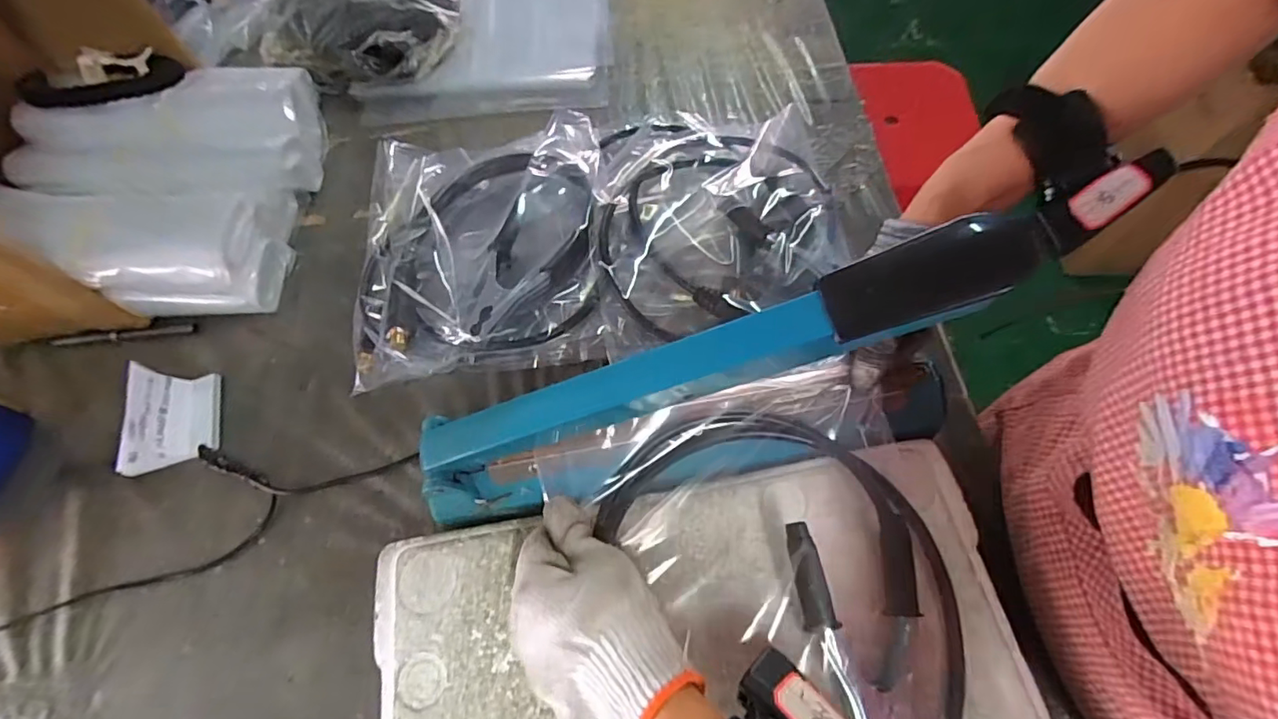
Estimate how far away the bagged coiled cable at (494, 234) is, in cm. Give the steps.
Opposite edges: (561, 110), (560, 364)
True size across the view ≈ 25.5 cm
Size in the image = sqrt((561 - 560)^2 + (364 - 110)^2) = 254 px
Focal length ≈ 540 px
Distance from the camera = focal length * true size / size in the image = 540 * 25.5 / 254 = 54.2 cm
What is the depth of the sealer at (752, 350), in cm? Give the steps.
Opposite edges: (423, 486), (1047, 249)
True size across the view ≈ 40.5 cm
Size in the image = sqrt((1047 - 423)^2 + (486 - 249)^2) = 667 px
Distance from the camera = focal length * true size / size in the image = 540 * 40.5 / 667 = 32.8 cm
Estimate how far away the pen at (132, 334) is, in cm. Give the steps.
Opposite edges: (49, 342), (197, 327)
True size across the view ≈ 14.7 cm
Size in the image = sqrt((197 - 49)^2 + (342 - 327)^2) = 149 px
Distance from the camera = focal length * true size / size in the image = 540 * 14.7 / 149 = 53.3 cm
